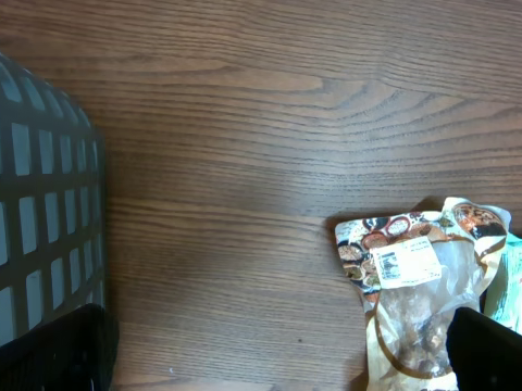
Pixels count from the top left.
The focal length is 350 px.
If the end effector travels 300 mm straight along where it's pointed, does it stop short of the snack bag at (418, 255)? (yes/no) No.
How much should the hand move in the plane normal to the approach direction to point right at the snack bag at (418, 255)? Right: 112 mm / down: 98 mm.
